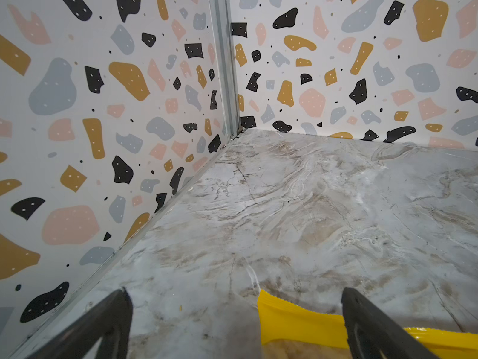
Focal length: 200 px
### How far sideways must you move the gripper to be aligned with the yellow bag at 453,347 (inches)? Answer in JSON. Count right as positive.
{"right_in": 5.7}

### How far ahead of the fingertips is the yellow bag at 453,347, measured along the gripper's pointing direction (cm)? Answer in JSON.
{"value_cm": 1.3}

